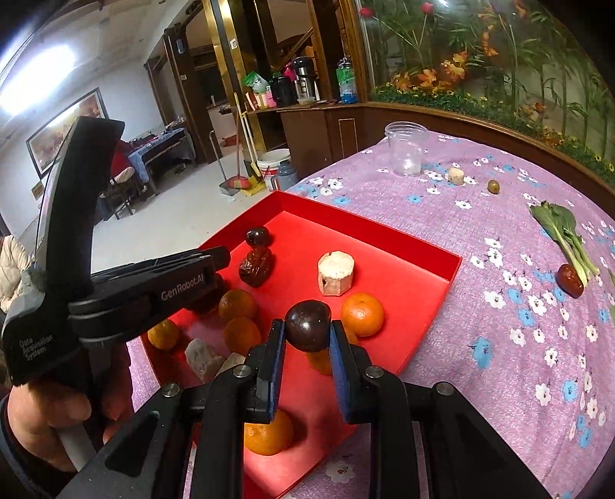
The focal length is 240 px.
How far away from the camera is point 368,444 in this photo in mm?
122

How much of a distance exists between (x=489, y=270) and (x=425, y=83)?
4.132 feet

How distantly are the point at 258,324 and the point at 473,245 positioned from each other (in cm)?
25.5

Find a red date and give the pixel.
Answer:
(570, 280)

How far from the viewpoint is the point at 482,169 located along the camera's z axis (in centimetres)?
35.7

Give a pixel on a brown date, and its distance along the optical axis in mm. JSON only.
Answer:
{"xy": [256, 265], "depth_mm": 225}

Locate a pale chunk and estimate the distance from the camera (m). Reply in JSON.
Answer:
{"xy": [456, 176], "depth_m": 0.316}

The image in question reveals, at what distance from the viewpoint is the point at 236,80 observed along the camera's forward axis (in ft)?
5.007

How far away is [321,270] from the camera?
0.647 feet

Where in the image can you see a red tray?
(454, 269)

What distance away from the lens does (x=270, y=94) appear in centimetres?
140.4

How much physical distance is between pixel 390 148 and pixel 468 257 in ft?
0.779

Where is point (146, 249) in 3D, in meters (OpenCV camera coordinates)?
(-1.484, -0.144, 1.864)

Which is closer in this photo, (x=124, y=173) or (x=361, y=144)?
(x=361, y=144)

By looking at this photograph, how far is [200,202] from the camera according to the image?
2.281 meters

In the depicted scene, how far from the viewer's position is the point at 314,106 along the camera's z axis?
1256 mm

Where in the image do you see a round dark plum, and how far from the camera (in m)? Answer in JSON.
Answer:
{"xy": [308, 325], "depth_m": 0.113}

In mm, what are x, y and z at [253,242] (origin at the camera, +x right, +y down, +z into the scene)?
(-57, -26, 263)

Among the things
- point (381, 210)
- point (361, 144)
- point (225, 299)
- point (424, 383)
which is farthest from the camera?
point (361, 144)

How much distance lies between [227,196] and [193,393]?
2.378 m

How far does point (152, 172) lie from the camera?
2.835 metres

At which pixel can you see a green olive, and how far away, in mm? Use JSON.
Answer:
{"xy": [493, 186], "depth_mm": 289}

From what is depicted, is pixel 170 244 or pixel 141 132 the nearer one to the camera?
pixel 170 244
